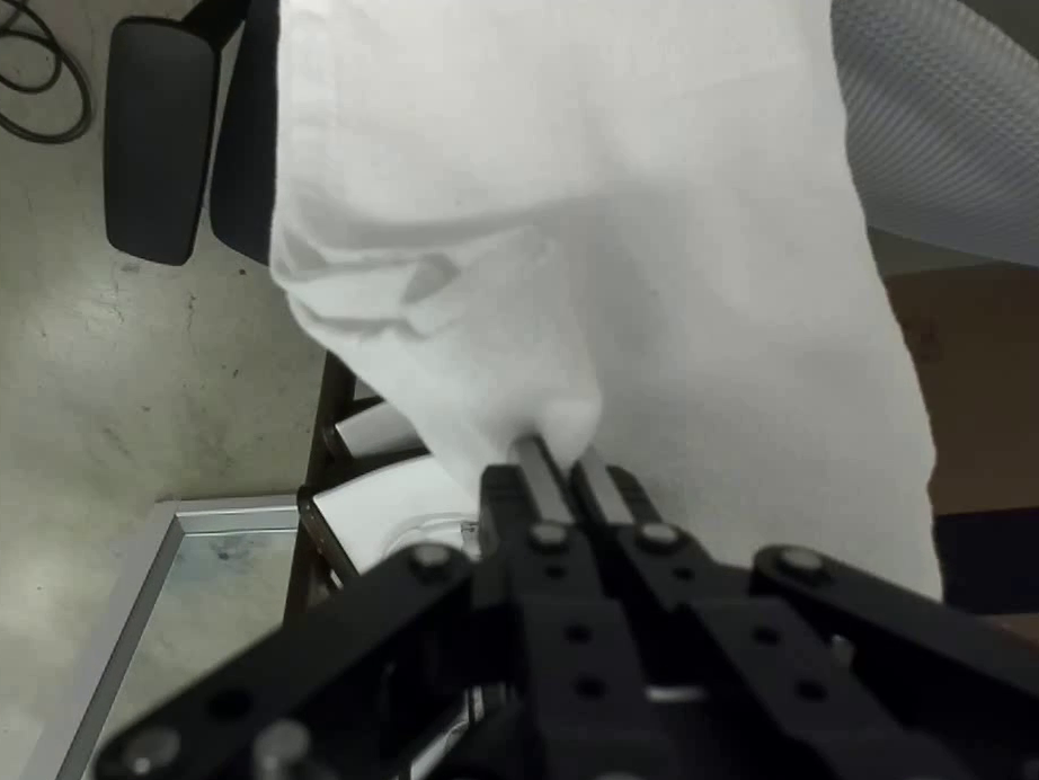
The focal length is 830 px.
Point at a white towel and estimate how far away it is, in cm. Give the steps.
Position in the image: (575, 263)
Edge pixels: (290, 297), (885, 297)
Size in the image = 885 − 290 = 595 px
Real size ≈ 13.9 cm
Distance = focal length × real size / size in the image = 830 × 13.9 / 595 = 19.4 cm
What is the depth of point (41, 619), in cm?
262.4
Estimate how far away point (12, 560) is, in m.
2.452
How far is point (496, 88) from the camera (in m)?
0.209
